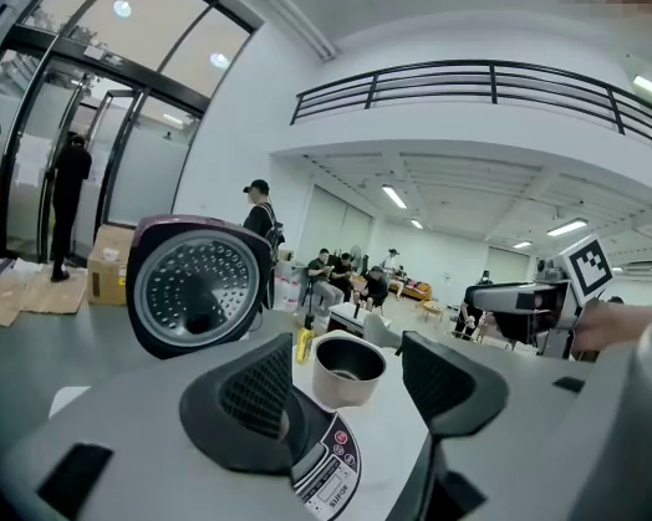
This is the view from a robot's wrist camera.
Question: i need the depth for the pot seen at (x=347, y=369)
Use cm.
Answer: It's 67 cm away.

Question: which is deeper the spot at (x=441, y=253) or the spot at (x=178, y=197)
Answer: It's the spot at (x=441, y=253).

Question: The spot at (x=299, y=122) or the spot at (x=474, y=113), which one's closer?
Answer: The spot at (x=474, y=113), by the look of it.

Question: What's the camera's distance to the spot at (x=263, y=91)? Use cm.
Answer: Approximately 233 cm.

